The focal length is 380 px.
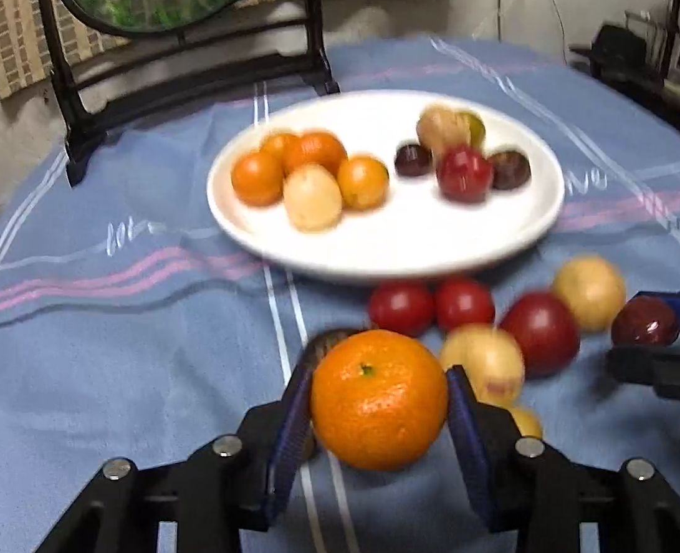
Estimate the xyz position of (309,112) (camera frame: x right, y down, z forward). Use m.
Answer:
(-0.031, -0.153, 0.336)

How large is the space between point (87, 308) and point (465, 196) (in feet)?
0.876

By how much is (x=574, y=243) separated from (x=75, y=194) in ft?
1.552

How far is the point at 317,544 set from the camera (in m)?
0.123

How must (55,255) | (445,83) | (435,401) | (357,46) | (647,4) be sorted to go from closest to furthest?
1. (435,401)
2. (55,255)
3. (445,83)
4. (357,46)
5. (647,4)

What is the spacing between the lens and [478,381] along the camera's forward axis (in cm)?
13.9

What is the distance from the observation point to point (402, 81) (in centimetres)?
44.2

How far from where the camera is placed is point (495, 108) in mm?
371

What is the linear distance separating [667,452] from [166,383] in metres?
0.255

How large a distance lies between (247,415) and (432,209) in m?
0.199

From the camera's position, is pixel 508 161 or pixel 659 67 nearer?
pixel 508 161

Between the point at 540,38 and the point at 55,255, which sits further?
the point at 540,38

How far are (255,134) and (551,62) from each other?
0.530 meters

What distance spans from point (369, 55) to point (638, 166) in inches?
16.86

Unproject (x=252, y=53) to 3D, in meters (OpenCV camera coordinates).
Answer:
(-0.269, -0.641, 0.958)

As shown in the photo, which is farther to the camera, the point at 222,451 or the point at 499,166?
the point at 499,166

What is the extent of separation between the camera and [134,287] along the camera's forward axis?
0.232 metres

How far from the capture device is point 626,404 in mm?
142

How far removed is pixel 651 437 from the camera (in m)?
0.126

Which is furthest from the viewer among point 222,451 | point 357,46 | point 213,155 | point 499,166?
point 357,46

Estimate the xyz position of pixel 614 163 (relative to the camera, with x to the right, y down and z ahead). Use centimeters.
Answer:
(25.8, -10.9, 28.3)

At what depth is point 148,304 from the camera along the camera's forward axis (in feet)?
0.724

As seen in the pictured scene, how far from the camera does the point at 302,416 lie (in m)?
0.103
